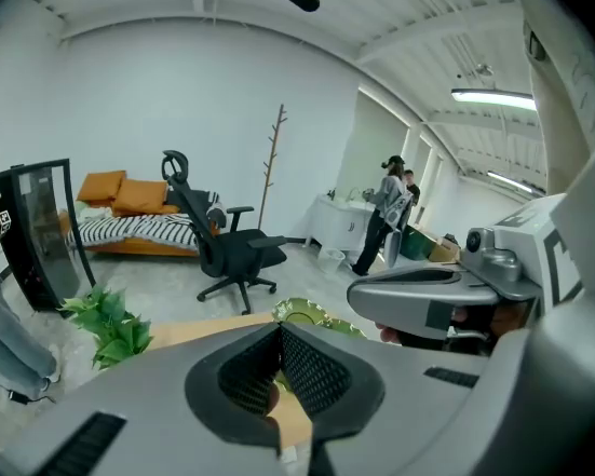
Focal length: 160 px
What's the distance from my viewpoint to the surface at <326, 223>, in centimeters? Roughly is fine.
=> 216
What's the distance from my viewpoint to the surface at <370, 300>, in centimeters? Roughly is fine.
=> 11
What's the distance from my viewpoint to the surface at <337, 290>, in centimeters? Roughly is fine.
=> 173
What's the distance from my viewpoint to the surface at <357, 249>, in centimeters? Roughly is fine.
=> 246
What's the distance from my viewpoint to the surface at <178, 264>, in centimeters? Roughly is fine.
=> 137
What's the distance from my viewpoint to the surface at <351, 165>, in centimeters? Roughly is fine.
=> 235
